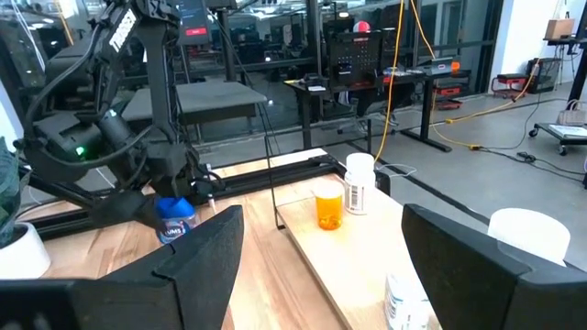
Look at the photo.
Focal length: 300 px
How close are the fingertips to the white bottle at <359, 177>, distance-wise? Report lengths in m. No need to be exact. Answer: I'd put it at 0.38 metres.
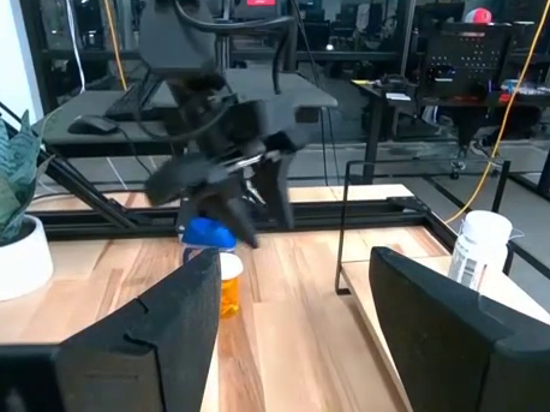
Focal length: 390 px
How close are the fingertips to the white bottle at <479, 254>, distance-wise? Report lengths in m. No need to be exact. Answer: I'd put it at 0.37 metres.
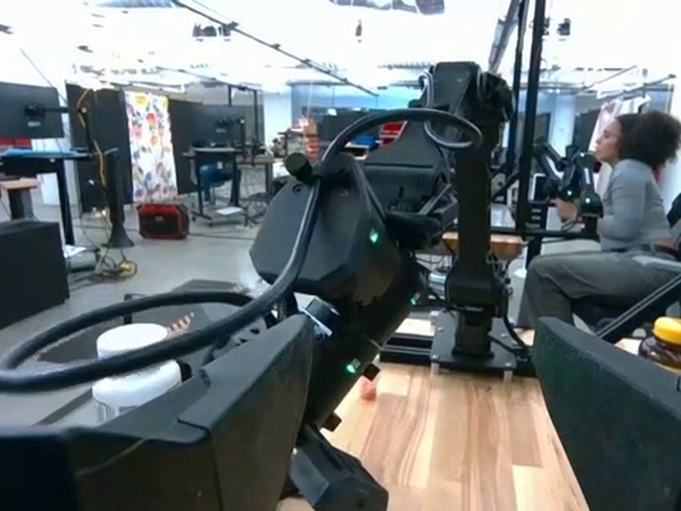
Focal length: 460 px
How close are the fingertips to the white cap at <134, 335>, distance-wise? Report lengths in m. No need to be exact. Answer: I'd put it at 0.34 metres.
